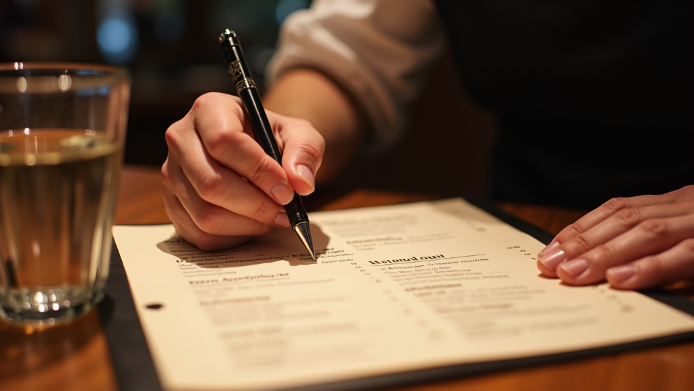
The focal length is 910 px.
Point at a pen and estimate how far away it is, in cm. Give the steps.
Pixel: (263, 127)
Opposite edges: (226, 31), (315, 258)
Size in pixels = √((315 - 226)² + (258 - 31)²) = 244 px
Real size ≈ 13.3 cm
Depth = focal length × real size / size in pixels = 910 × 13.3 / 244 = 49.6 cm
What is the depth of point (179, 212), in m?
0.491
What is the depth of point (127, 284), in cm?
44.0
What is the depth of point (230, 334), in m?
0.391
